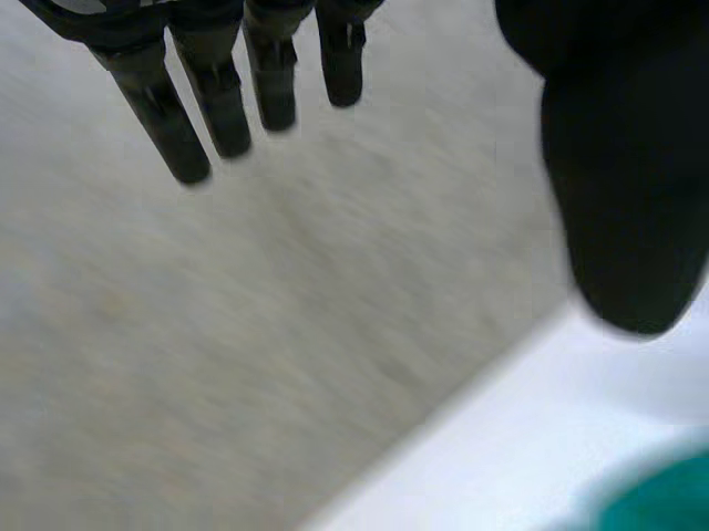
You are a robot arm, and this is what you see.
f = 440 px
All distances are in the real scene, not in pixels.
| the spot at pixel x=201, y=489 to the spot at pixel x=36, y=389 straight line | 24.5 cm |
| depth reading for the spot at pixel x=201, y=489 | 57.7 cm |
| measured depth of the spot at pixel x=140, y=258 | 59.7 cm |
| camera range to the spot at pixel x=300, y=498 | 61.0 cm |
